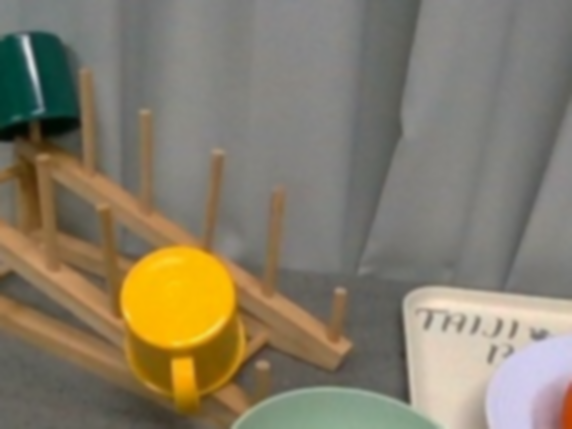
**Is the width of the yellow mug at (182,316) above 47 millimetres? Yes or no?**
Yes

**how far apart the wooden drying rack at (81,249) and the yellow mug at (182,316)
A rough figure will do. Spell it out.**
Two hundred seventy-three millimetres

